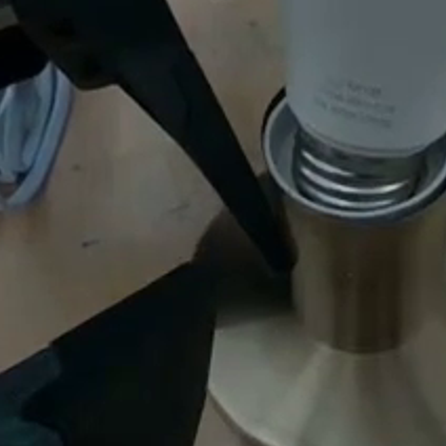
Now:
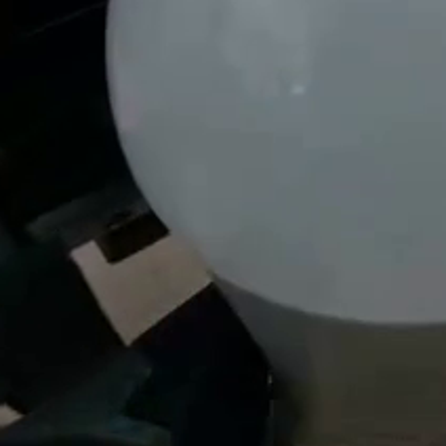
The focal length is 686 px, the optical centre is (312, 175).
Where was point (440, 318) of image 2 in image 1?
out of view
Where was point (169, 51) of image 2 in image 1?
out of view
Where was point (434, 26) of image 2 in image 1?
out of view
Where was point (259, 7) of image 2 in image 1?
out of view
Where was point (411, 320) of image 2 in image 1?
out of view
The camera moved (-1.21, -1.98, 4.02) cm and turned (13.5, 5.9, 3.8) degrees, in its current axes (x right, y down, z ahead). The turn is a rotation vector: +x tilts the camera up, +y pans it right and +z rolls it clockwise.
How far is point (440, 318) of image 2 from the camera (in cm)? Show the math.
Same point in image 1: out of view, so can't triangulate
Depth by eye ≈ 5.5 cm
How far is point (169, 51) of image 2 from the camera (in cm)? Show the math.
Same point in image 1: out of view, so can't triangulate
Depth by eye ≈ 5.8 cm
